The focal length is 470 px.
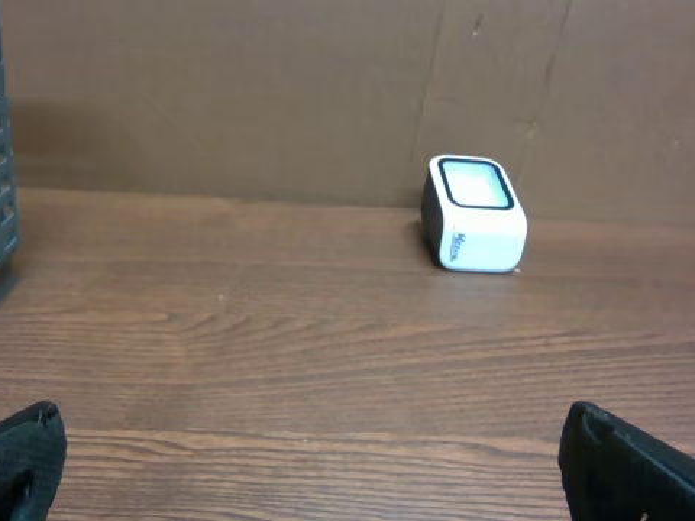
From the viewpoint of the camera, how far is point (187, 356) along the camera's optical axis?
34.1cm

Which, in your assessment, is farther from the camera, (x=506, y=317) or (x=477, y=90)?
(x=477, y=90)

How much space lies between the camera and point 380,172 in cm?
62.3

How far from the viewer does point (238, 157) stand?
1.964 feet

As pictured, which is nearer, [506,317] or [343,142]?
[506,317]

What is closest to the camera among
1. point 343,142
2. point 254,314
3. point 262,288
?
point 254,314

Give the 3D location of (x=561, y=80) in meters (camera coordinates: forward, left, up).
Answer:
(0.586, -0.255, 0.217)

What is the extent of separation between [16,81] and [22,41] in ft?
0.161

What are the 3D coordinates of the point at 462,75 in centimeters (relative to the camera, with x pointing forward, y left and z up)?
(57.4, -13.6, 22.0)

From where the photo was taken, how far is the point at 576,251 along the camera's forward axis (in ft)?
1.924

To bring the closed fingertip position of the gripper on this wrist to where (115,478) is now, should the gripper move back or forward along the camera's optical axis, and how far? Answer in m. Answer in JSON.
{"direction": "forward", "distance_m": 0.155}

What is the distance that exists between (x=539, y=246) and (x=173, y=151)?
471 millimetres

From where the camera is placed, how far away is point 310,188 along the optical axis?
2.056 feet

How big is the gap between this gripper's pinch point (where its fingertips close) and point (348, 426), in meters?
0.226

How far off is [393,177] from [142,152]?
1.073ft

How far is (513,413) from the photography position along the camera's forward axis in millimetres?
338

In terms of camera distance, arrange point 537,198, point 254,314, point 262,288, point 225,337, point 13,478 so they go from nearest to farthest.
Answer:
1. point 13,478
2. point 225,337
3. point 254,314
4. point 262,288
5. point 537,198

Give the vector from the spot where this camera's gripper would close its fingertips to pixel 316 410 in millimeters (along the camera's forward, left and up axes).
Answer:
(220, 12, -66)

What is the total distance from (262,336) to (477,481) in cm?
18.3

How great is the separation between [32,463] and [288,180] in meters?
0.564

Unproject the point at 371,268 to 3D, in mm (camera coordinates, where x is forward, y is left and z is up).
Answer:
(491, -24, -8)

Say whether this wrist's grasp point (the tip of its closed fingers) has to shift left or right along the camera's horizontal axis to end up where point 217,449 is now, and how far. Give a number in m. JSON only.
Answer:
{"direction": "left", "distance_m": 0.069}

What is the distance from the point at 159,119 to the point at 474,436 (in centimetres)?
49.9

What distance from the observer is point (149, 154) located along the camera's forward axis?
58.7cm

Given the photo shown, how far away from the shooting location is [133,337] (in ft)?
1.147

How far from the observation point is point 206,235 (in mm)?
510

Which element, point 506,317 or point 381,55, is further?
point 381,55
